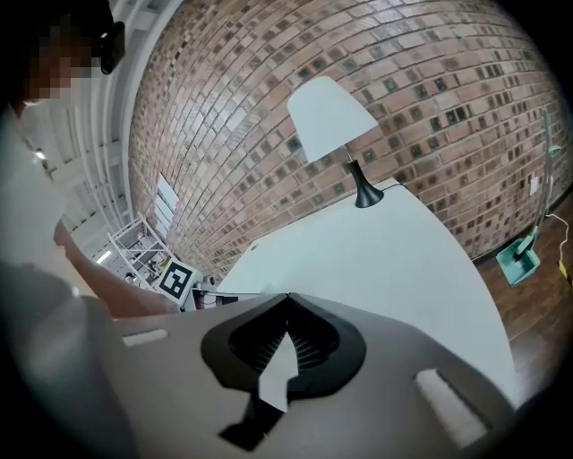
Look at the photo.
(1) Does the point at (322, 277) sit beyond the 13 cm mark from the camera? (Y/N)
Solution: Y
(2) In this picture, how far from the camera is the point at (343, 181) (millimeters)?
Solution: about 486 mm
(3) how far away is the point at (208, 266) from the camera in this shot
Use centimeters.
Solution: about 144.3 cm
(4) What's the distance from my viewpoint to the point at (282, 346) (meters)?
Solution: about 0.187 m
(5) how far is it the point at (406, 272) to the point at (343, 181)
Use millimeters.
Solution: about 413 mm
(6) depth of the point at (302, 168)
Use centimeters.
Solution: about 51.0 cm
